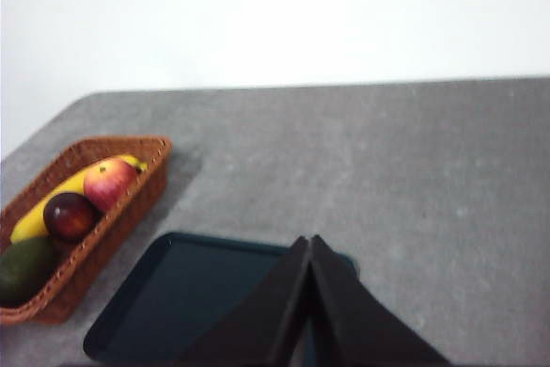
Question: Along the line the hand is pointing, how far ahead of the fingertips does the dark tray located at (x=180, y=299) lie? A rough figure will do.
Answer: 0.27 m

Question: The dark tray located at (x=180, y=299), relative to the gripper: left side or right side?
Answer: left

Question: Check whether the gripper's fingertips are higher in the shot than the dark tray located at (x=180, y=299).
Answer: yes

